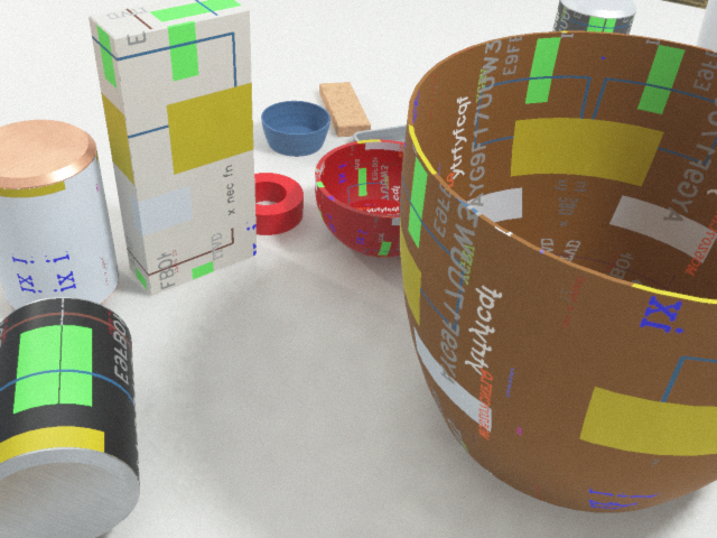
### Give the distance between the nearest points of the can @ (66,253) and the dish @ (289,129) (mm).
185

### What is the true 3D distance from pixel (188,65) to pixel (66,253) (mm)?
137

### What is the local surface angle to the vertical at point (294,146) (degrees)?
14

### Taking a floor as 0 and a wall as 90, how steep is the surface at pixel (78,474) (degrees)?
90

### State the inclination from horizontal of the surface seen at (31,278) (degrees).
90

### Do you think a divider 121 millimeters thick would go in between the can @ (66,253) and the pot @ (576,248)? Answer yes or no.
Yes.

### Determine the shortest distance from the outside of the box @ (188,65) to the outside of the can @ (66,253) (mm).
8

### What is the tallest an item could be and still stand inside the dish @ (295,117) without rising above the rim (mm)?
23

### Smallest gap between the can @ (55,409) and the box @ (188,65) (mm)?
73

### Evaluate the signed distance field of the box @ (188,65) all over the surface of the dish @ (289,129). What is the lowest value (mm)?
111

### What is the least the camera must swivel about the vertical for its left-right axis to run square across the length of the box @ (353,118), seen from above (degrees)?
16

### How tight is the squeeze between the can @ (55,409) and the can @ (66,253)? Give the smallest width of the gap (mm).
56

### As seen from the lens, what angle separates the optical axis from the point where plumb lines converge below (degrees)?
50

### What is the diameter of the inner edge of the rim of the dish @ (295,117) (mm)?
58

